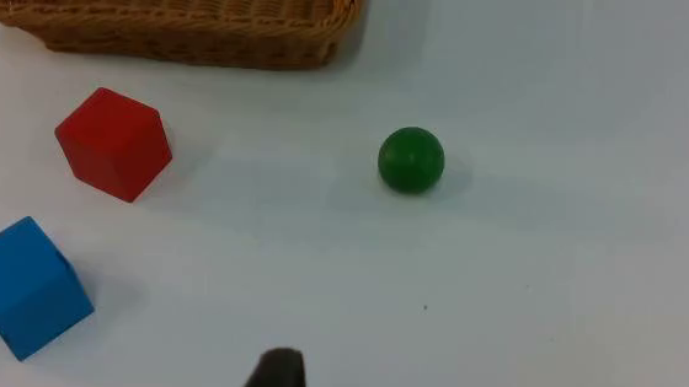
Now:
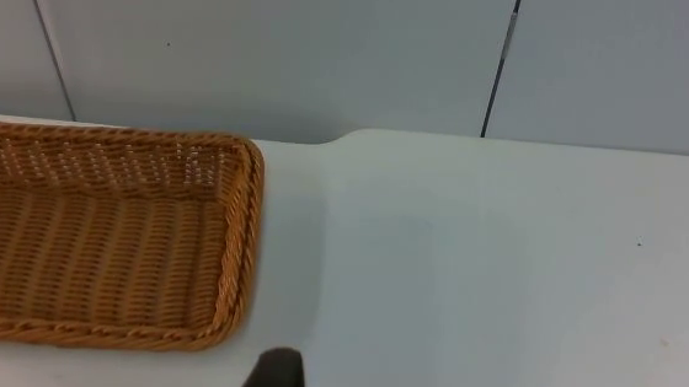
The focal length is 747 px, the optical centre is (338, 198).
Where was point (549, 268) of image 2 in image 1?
[657, 19]
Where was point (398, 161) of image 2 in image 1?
out of view
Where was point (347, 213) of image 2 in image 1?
out of view
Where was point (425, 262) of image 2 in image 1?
[530, 13]
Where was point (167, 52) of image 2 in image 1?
out of view
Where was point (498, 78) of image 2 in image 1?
out of view
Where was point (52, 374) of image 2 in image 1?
[178, 82]
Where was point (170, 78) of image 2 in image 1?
out of view
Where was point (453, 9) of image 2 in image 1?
out of view
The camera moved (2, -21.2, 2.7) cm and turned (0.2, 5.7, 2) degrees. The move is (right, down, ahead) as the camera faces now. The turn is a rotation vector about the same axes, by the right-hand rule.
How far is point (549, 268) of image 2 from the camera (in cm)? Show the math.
Match in image 1: (657, 19)
Lens distortion: small
Without the rotation = (657, 19) rotated by (-0.2, -5.7, -2) degrees = (566, 19)
Parallax in y = 19 - 268 = -249 px
Pixels from centre = 19 - 198 = -179 px
Depth = (focal length * move down - pixels from centre * move ahead) / parallax = (747 * (-21.2) - (-179) * 2.7) / (-249) = (-15836.4 - (-483.3)) / (-249) = -15353.1 / (-249) = 61.7 cm
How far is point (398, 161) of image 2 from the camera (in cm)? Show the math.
Match in image 1: out of view, so can't triangulate
Depth by eye ~ 69.4 cm
